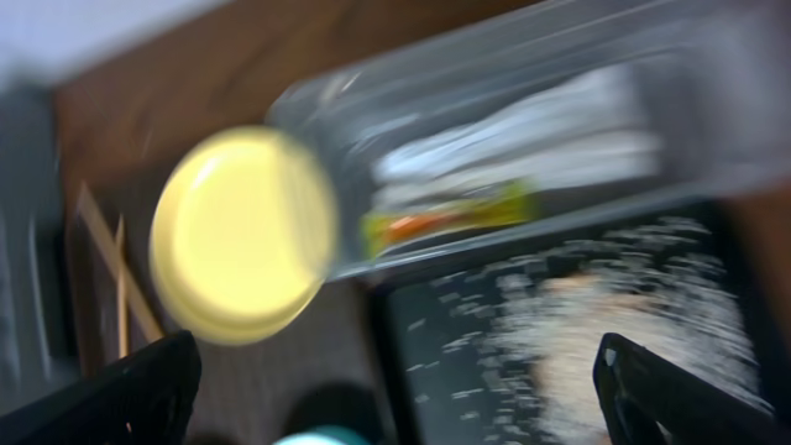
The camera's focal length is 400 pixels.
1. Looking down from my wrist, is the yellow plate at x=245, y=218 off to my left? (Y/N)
Y
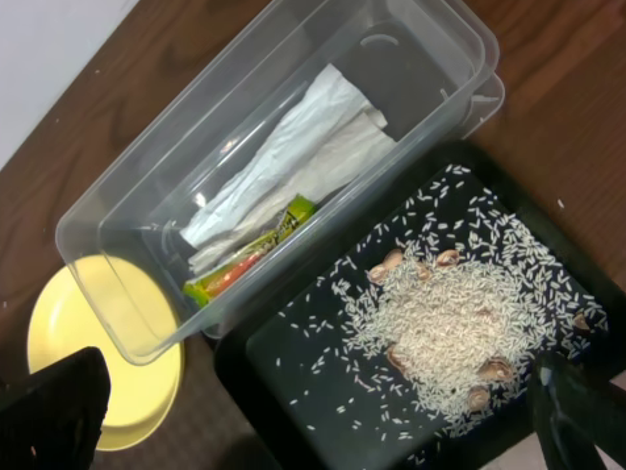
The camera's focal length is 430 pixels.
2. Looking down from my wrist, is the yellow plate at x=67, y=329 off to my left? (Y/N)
Y
